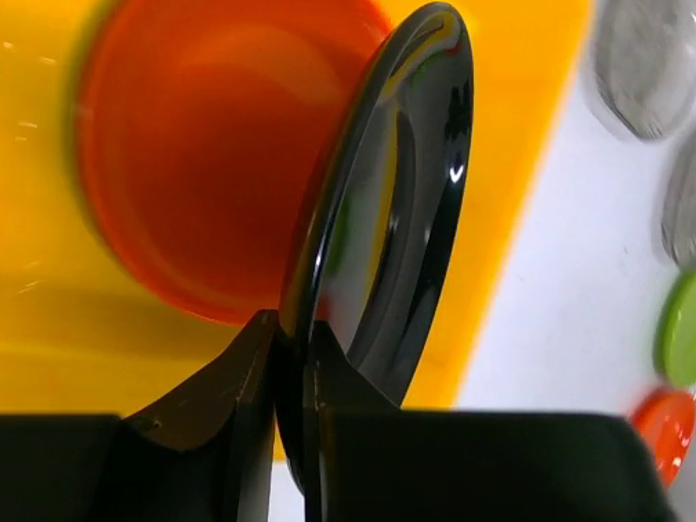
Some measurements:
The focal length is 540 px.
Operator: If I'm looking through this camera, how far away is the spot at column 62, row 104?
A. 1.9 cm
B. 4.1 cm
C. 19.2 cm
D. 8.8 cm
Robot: C
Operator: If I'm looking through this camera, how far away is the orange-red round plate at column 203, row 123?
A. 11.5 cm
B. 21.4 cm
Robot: B
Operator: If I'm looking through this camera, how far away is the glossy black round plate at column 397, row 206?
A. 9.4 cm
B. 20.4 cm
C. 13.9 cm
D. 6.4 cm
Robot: B
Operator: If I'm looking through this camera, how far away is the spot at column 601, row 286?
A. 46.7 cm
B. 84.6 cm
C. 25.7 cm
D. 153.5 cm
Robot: A
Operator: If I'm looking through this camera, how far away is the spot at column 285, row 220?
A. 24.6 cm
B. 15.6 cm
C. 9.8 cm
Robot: A
